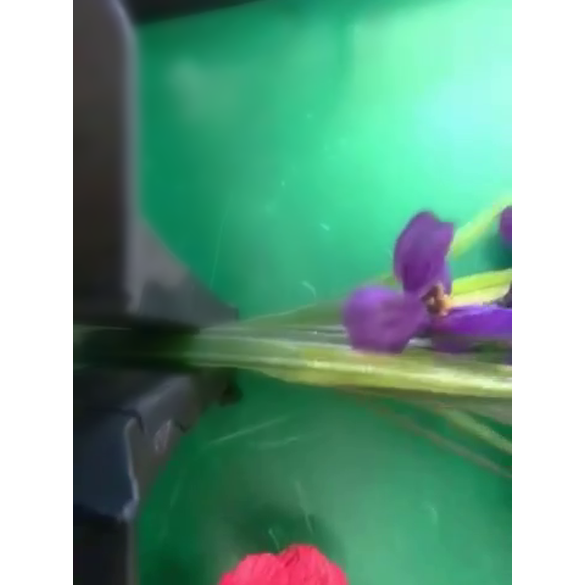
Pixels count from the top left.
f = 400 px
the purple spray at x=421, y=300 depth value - 0.09 m
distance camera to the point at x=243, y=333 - 0.09 m
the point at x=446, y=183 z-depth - 0.12 m
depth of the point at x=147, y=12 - 0.14 m
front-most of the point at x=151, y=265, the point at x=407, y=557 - the point at x=151, y=265
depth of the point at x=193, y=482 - 0.09 m
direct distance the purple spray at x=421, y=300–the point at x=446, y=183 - 0.05 m
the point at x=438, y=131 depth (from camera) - 0.13 m
